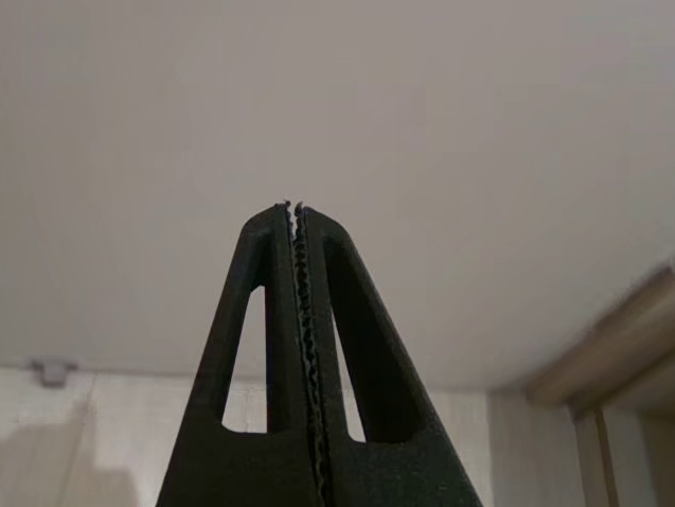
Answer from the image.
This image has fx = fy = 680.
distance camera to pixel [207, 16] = 17.8 inches
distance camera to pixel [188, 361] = 32.2 inches
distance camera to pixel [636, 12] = 18.3 inches
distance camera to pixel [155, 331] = 30.3 inches
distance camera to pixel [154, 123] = 20.9 inches
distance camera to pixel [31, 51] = 18.4 inches
